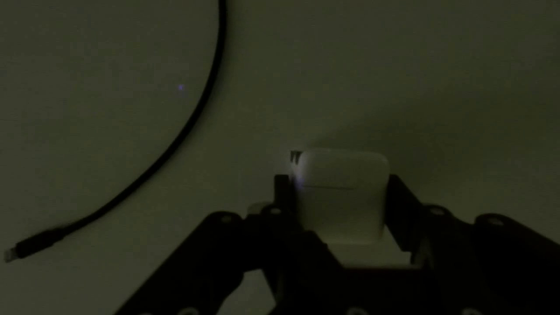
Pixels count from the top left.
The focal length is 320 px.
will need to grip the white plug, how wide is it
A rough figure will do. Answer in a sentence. For the white plug, the width is 4cm.
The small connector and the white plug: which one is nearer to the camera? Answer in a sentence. The nearer to the camera, of the small connector and the white plug, is the white plug.
